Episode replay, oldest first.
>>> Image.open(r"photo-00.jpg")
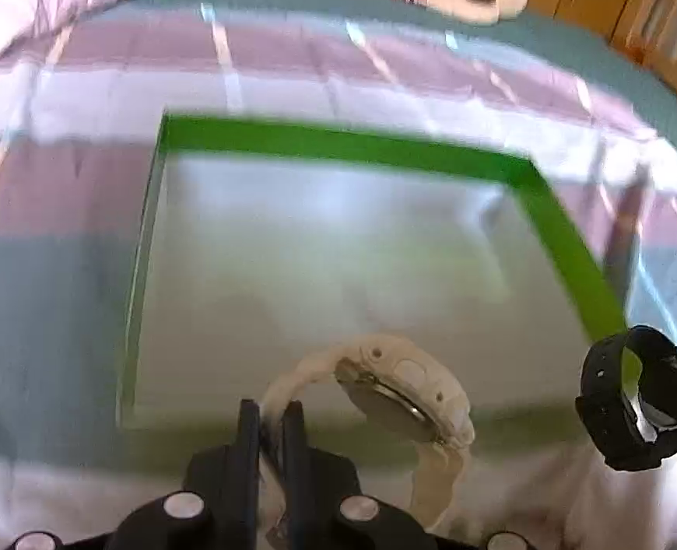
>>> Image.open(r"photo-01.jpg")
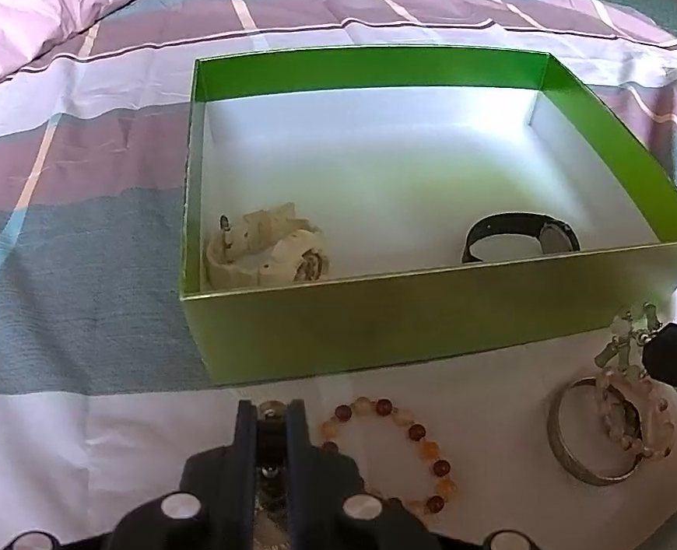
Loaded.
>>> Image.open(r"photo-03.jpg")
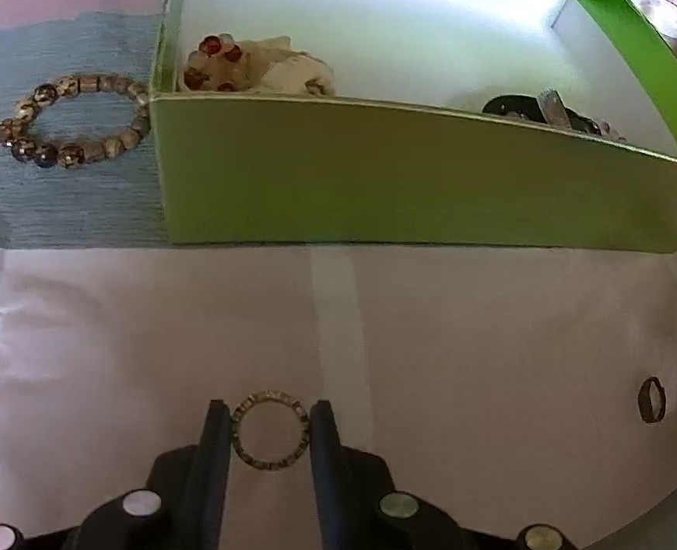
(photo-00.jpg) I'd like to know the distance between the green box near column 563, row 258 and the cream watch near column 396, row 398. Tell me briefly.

About 24.4 cm.

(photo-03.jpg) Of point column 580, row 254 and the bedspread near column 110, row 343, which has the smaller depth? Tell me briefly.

The bedspread near column 110, row 343 is closest.

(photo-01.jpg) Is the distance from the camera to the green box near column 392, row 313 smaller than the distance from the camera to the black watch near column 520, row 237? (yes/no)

yes

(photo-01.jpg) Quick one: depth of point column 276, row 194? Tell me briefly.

About 31.4 cm.

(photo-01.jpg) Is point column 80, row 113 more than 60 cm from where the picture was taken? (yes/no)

no

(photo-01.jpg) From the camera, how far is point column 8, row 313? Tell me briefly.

Estimated at 24.0 cm.

